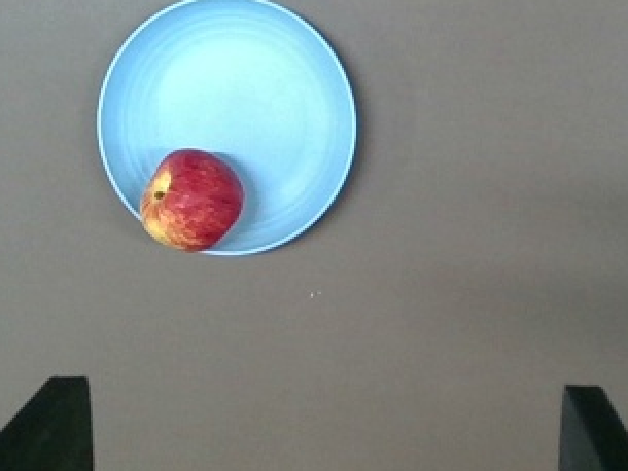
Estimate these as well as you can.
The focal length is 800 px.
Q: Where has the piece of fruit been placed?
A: On the blue plate, near its edge
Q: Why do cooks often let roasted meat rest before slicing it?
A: Resting helps the meat hold on to its juices when it is cut.
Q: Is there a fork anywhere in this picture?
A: No, there is no fork in view.
Q: Not the length, the width: how wide is the apple at (192,202)? Measure in millimeters. No need to be exact. Spell it out.
A: Sixty-nine millimetres
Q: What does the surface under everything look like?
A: A plain, grayish-brown flat surface
